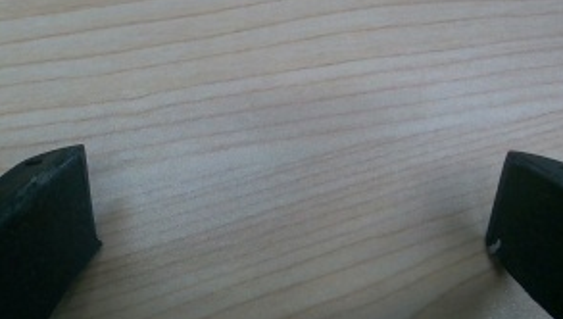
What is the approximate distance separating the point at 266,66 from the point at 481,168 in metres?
0.064

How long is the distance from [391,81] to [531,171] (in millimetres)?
51

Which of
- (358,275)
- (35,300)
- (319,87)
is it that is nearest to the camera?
(35,300)

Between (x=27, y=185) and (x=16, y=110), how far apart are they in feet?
0.183

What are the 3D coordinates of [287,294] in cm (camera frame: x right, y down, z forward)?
(0.1, 3.1, 9.5)

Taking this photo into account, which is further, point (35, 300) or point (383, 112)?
point (383, 112)

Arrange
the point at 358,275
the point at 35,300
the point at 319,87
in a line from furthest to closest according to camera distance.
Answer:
the point at 319,87, the point at 358,275, the point at 35,300

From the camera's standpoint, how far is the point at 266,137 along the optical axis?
11.1 cm

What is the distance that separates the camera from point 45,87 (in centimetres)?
11.1

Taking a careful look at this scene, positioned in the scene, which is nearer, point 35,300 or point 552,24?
point 35,300

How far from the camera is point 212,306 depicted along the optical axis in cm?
9.3

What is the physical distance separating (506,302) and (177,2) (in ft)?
0.394

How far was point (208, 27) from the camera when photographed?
0.124 metres

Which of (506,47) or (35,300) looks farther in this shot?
(506,47)

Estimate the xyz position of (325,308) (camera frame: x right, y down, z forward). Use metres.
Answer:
(0.010, 0.033, 0.095)

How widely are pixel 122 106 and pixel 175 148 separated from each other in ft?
0.066

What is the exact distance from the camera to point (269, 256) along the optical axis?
9.9 centimetres

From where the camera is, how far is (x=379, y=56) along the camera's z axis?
125 millimetres

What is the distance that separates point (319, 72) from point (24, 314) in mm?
92

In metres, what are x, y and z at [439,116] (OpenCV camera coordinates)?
(0.043, -0.012, 0.118)

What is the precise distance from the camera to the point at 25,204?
0.062 metres

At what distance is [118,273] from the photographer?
94 millimetres

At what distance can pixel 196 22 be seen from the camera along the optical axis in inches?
4.92
